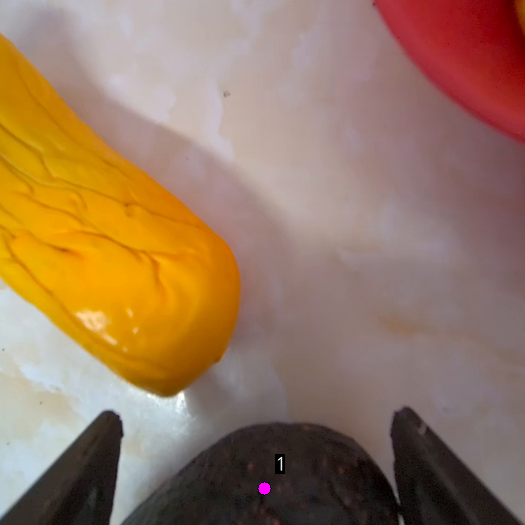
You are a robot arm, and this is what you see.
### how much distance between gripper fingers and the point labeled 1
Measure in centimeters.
Approx. 1.3cm.

